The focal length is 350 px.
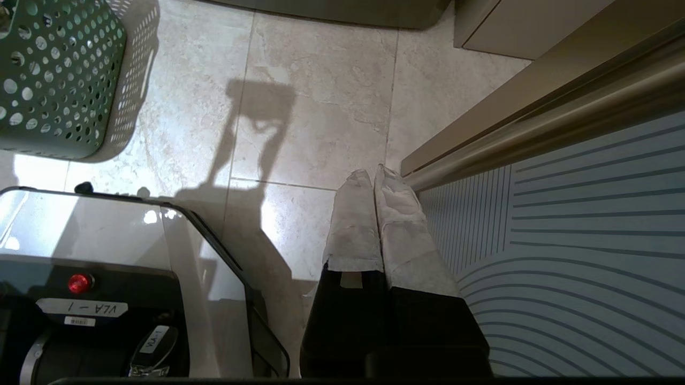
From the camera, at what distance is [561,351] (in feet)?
0.797

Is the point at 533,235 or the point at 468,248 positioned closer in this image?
the point at 533,235

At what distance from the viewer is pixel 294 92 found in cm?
78.7

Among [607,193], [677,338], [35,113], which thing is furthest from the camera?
[35,113]

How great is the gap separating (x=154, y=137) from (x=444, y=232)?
25.24 inches

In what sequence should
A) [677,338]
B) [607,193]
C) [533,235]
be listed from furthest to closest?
[533,235]
[607,193]
[677,338]

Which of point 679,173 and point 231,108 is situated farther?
point 231,108

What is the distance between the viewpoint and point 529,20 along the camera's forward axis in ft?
2.276

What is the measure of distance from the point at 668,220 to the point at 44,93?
2.506 ft

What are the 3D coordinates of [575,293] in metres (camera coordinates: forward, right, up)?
(0.238, 0.163, -0.071)

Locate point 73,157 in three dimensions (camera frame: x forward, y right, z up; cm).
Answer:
(69.0, -54.6, 7.0)

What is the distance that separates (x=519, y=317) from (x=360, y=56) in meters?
0.676

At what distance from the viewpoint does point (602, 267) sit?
0.217m

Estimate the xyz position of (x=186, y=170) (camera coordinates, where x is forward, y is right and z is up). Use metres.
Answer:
(0.753, -0.343, 0.047)

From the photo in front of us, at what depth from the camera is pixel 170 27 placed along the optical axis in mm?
777

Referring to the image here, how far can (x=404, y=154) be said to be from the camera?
2.605ft

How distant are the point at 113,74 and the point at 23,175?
0.936 ft

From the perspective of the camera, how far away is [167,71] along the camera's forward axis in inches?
30.25

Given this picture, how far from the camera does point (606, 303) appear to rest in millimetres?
210

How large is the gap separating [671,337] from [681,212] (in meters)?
0.064

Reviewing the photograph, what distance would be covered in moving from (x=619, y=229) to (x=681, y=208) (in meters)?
0.038

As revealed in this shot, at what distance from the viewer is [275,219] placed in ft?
2.491
